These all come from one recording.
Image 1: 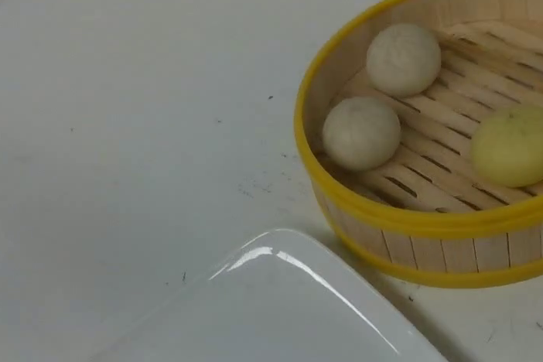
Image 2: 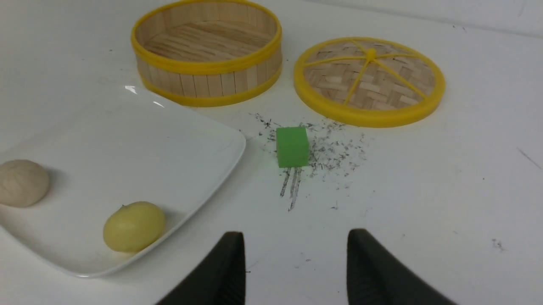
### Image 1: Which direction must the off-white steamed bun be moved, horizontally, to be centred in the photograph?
left

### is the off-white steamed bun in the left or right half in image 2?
left

